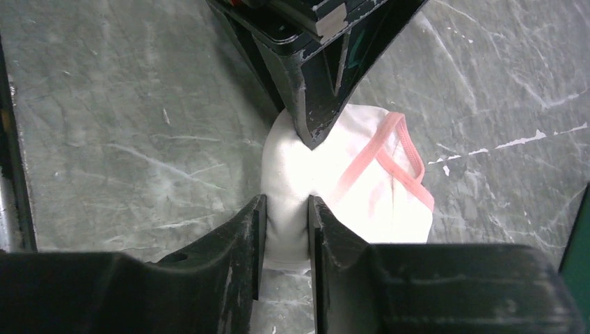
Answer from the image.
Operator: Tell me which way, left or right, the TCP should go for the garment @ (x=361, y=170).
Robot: Pretty sure it's right.
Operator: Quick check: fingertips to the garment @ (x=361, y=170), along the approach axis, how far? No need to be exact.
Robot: About 4 centimetres, forward only.
